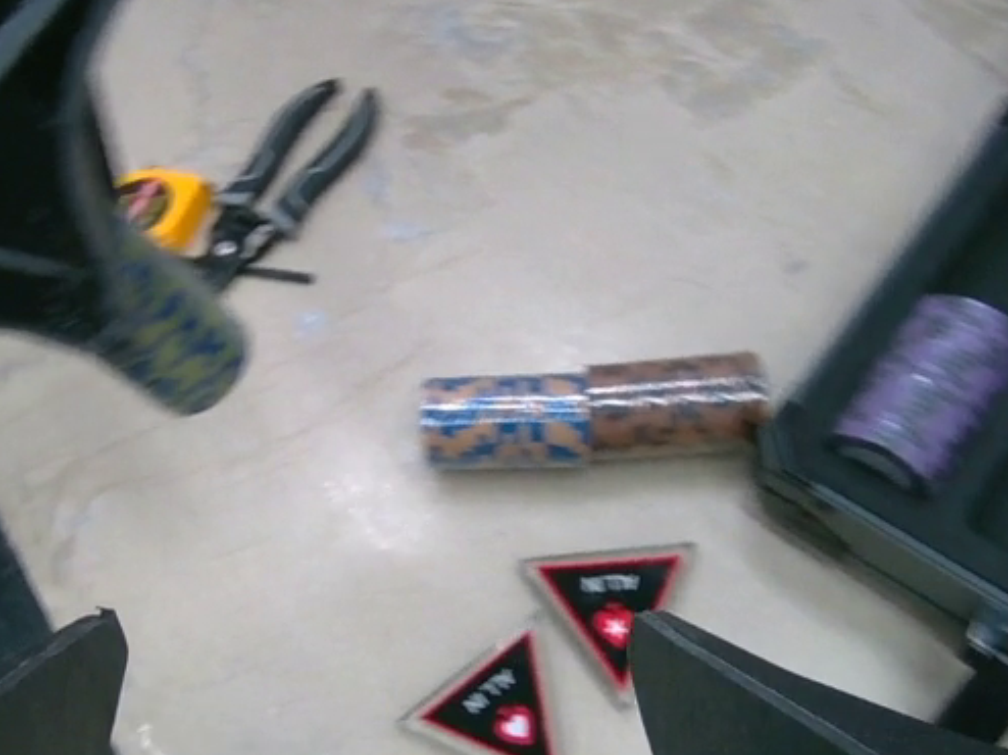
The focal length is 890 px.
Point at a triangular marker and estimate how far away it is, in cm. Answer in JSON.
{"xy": [484, 719], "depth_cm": 34.1}
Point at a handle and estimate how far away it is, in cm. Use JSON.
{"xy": [237, 194], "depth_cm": 48.7}
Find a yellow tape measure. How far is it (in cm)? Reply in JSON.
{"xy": [166, 194], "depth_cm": 48.7}
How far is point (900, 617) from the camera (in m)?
0.331
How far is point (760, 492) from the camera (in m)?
0.363
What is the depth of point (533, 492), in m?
0.385
